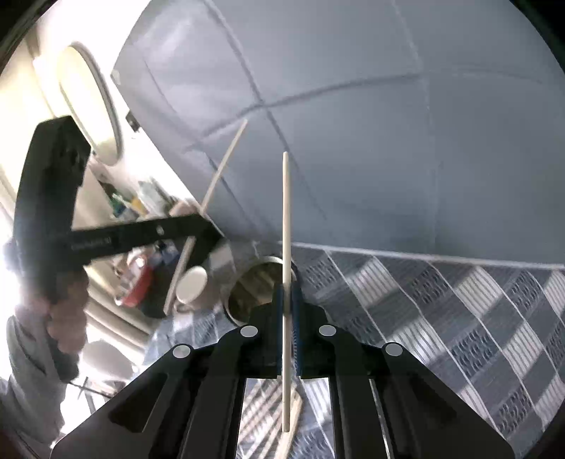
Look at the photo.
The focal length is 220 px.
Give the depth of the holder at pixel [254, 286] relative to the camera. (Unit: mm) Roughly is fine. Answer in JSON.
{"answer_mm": 307}
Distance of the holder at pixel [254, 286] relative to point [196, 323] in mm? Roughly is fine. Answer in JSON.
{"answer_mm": 284}
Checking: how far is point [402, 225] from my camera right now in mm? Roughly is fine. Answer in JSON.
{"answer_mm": 313}
